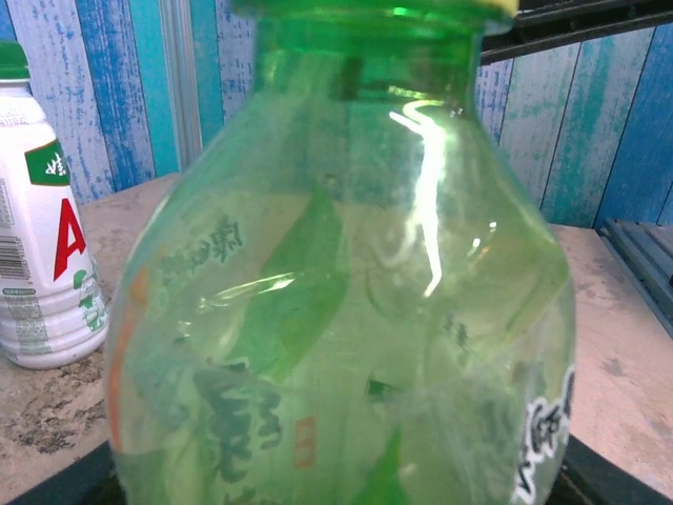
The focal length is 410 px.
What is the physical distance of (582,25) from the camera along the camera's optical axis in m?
0.107

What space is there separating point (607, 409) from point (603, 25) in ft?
0.824

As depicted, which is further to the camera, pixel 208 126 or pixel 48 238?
pixel 208 126

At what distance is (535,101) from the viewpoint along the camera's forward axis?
1.922 ft

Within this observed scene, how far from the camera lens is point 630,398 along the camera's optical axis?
27.6 cm

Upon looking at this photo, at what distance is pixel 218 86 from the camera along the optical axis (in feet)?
2.432

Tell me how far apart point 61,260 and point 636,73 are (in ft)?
2.245

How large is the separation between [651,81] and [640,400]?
1.546 feet

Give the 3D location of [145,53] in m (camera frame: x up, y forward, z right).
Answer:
(0.331, 0.673, -0.319)

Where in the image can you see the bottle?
(347,317)

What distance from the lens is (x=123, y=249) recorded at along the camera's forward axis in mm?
456

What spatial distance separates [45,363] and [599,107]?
69.2cm

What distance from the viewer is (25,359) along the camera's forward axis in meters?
0.269

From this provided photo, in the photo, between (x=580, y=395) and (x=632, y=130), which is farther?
(x=632, y=130)

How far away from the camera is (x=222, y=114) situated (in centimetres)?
76.0

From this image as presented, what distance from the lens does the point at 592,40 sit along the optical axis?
540mm

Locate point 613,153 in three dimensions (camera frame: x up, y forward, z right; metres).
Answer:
(0.144, 0.586, 0.397)

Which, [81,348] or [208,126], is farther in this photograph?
[208,126]
